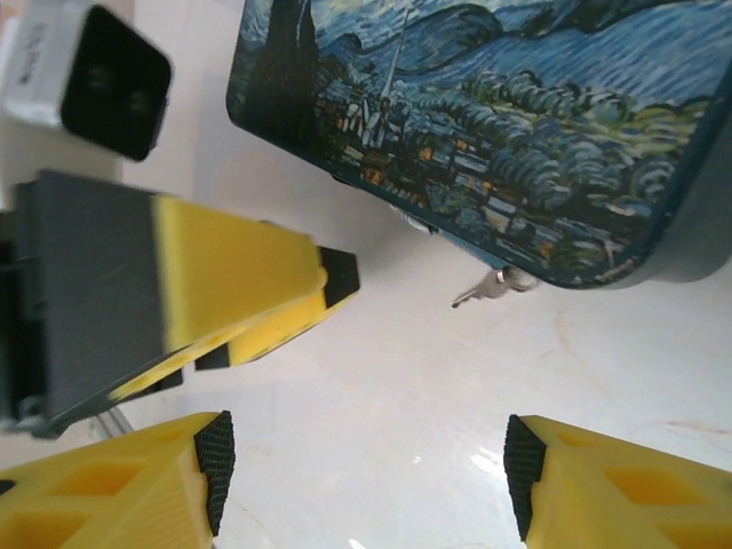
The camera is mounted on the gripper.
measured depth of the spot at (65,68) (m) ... 0.132
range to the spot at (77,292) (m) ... 0.099
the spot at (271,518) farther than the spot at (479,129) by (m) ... 0.195
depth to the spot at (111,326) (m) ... 0.097
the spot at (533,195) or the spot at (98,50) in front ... spot at (533,195)
